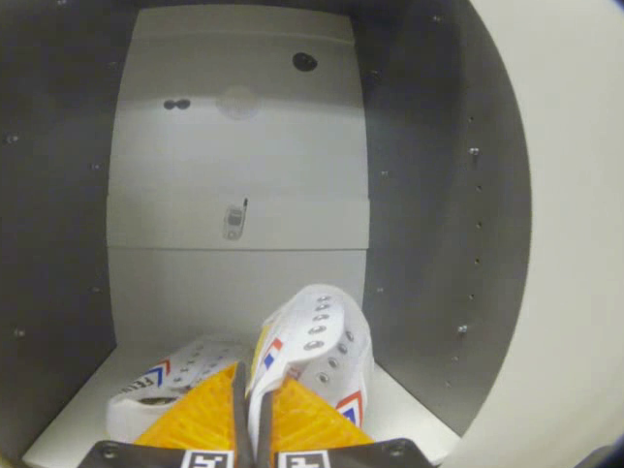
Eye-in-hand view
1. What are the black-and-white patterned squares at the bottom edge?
Markers on the gripper
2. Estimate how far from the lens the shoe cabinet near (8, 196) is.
5.6 inches
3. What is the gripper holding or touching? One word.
Shoe
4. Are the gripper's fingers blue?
No, they're orange.
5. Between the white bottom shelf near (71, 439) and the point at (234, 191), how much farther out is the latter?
9.4 inches
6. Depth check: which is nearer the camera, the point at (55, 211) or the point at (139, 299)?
The point at (55, 211)
